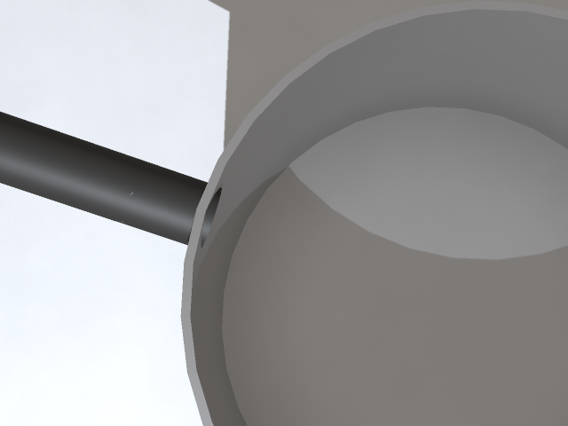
What's nearer the camera in this picture, pixel <535, 409> or pixel <197, 249>? Reply in plain English. -> That would be pixel <197, 249>.
Distance of pixel <15, 327> from the lens? Reply in plain English. -> Around 424 mm.
how far away is pixel <278, 405> from the camera in this shot
Reply in plain English. -> 415 mm or so.
Give me the range from the camera to pixel <133, 110>. Reply in plain English. -> Roughly 440 mm from the viewpoint.
